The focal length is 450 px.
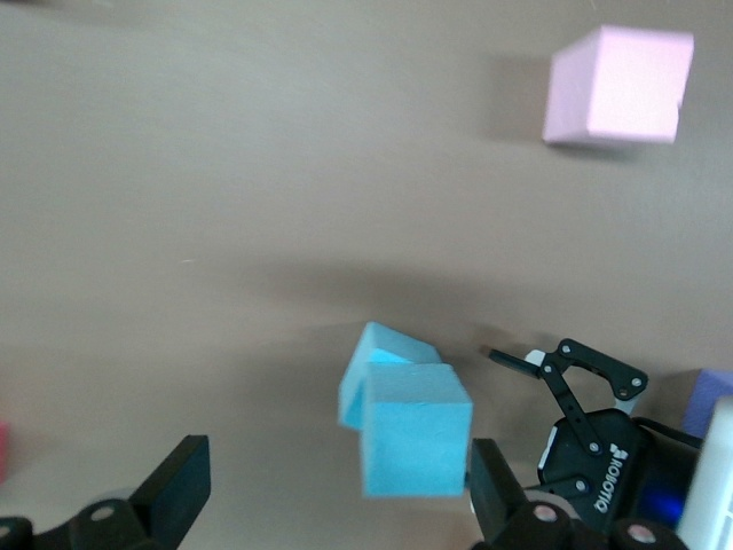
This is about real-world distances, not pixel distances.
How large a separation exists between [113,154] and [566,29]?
33.8cm

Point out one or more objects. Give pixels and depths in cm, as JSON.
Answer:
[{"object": "top block", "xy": [416, 445], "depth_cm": 24.4}]

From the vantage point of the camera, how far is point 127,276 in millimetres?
336

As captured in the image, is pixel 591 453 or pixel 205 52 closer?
pixel 591 453

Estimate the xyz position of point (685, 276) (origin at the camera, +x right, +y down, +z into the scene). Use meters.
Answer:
(0.265, -0.003, 0.369)

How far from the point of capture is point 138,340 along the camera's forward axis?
34.8 cm

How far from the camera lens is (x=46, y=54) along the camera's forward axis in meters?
0.30

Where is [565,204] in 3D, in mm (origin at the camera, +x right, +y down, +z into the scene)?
(154, -59, 348)

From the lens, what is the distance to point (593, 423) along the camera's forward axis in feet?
0.89

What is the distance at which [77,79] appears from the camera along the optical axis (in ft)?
0.99

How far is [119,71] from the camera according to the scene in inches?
11.96

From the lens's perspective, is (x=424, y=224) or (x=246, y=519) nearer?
(x=424, y=224)

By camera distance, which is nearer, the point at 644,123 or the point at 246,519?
the point at 644,123

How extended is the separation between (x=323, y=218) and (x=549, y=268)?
0.609 ft

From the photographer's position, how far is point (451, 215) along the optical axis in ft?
1.13

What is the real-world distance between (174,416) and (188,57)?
0.28m

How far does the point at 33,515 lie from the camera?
376 mm

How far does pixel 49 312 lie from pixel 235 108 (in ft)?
0.69
